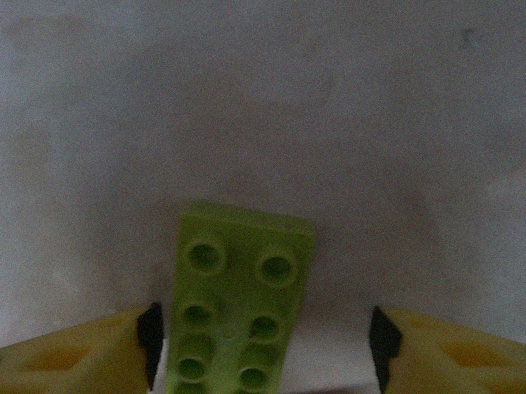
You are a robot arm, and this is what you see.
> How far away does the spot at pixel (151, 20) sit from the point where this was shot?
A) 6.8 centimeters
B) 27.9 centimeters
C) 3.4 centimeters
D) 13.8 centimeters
A) 6.8 centimeters
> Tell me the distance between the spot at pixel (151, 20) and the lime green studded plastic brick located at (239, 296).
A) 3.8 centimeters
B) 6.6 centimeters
B) 6.6 centimeters
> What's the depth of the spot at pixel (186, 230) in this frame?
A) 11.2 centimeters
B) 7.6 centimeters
B) 7.6 centimeters
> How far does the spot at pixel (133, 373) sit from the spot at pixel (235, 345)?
2.6 centimeters
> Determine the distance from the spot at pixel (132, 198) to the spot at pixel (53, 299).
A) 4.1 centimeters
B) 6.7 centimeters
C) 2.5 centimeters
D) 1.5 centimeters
A) 4.1 centimeters
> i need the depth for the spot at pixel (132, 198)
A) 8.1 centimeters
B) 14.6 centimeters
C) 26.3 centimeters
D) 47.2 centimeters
A) 8.1 centimeters
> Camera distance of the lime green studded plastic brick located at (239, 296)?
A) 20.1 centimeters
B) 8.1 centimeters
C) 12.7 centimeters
B) 8.1 centimeters
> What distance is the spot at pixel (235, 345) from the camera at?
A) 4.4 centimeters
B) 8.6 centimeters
B) 8.6 centimeters
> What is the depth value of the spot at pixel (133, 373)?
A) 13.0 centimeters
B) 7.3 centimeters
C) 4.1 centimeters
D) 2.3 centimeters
B) 7.3 centimeters
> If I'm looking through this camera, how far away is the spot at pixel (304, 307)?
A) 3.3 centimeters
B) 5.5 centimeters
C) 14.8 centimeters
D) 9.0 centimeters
D) 9.0 centimeters
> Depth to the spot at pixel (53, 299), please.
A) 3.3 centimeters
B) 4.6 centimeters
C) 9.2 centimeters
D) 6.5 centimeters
C) 9.2 centimeters
